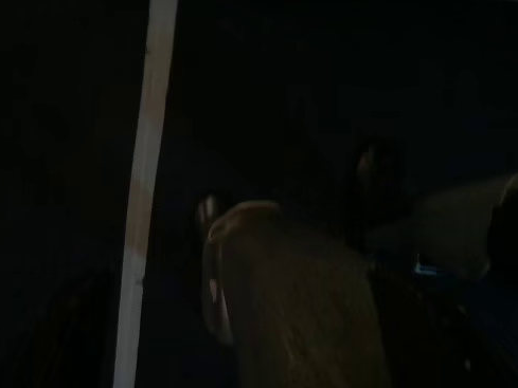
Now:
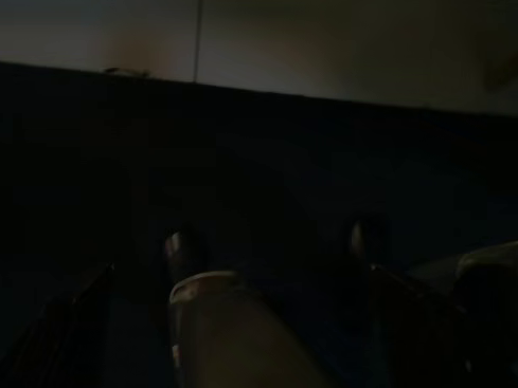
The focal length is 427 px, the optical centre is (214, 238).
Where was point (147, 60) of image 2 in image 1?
out of view
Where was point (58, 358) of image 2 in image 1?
on the gripper
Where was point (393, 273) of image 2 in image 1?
on the gripper
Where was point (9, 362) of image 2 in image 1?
on the gripper
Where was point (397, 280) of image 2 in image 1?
on the gripper
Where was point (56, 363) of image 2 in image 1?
on the gripper
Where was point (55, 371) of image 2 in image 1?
on the gripper
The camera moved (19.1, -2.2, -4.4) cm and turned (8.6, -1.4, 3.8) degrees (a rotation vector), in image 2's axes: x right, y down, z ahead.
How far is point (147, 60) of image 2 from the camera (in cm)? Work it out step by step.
In image 1: out of view, so can't triangulate
Estimated depth ≈ 57.7 cm
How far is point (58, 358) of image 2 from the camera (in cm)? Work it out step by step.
In image 1: it moves with the camera, so can't triangulate
Estimated depth ≈ 7.5 cm
